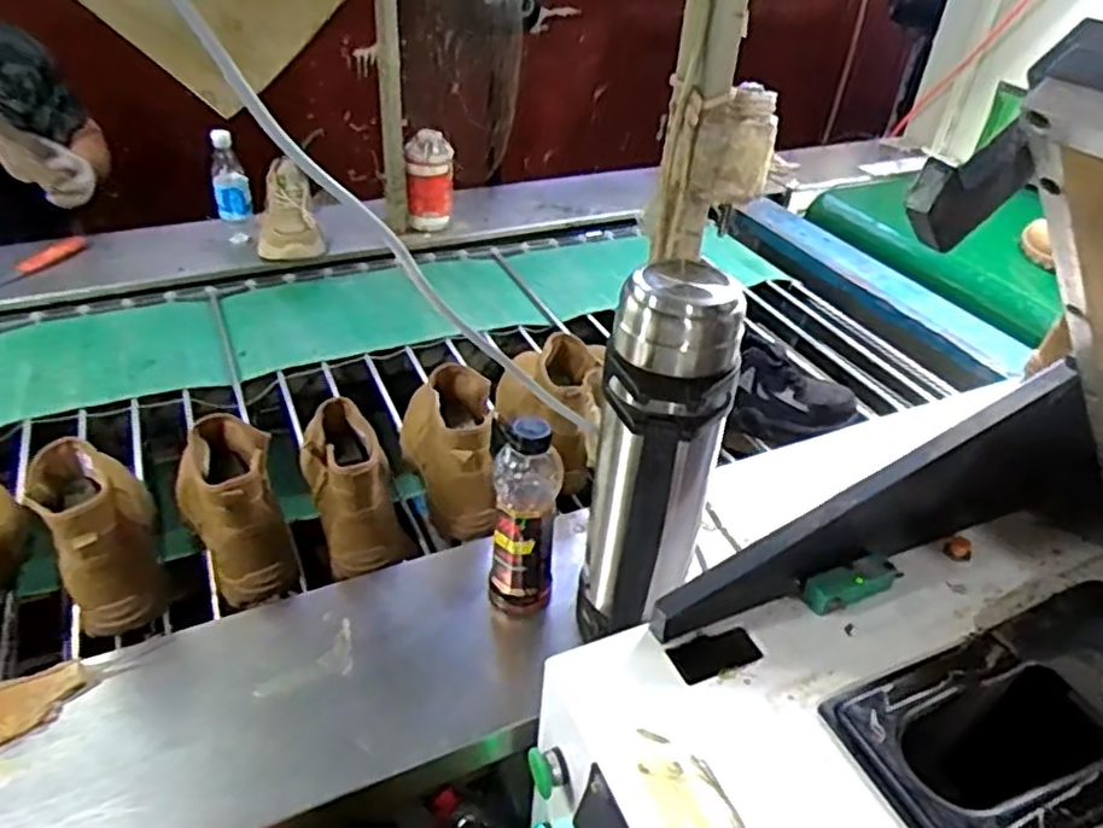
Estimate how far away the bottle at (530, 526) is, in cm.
78.2
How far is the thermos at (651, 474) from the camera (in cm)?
69.1
